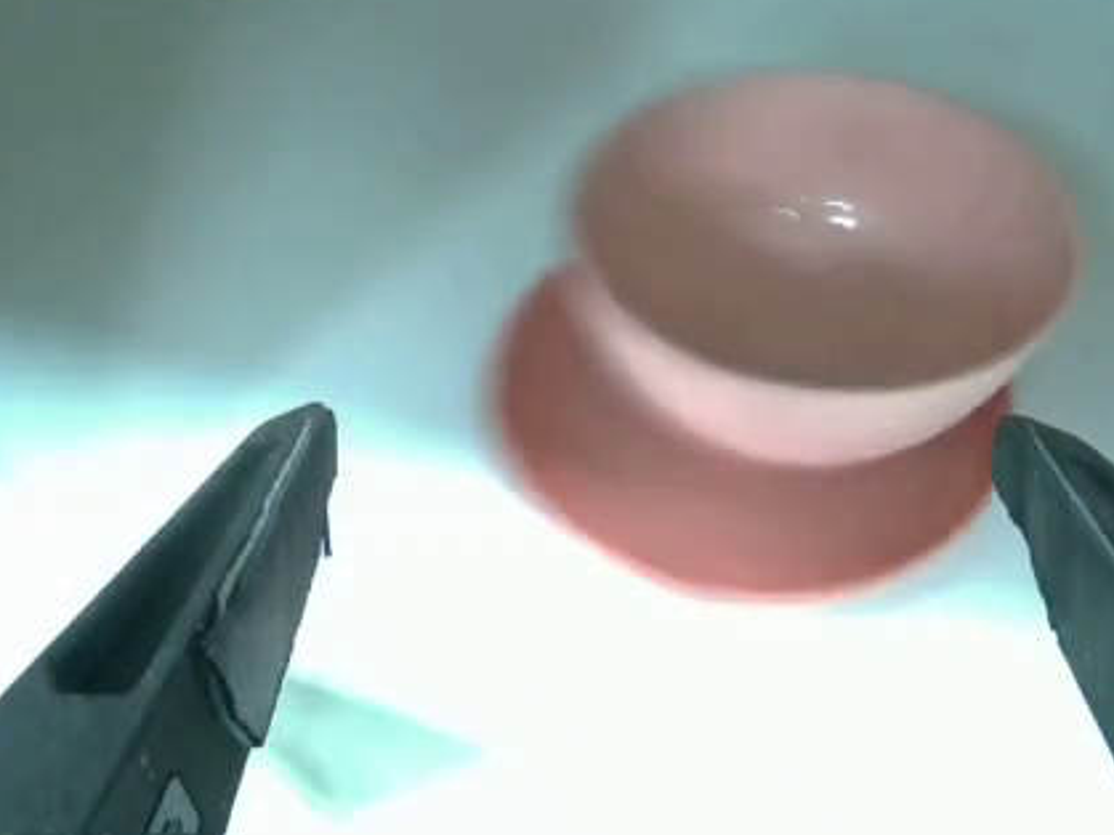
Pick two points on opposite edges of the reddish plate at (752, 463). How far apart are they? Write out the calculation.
True size ≈ 16.5 cm
Endpoints: (494, 392), (965, 523)
Apparent size = sqrt((965 - 494)^2 + (523 - 392)^2) = 489 px
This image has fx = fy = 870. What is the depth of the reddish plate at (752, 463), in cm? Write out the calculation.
Depth = focal length * true size / apparent size = 870 * 16.5 / 489 = 29.4 cm
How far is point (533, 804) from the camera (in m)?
0.234
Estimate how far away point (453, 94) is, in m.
0.470
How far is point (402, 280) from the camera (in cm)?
37.7
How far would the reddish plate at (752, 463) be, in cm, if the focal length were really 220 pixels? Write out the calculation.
Depth = focal length * true size / apparent size = 220 * 16.5 / 489 = 7.4 cm
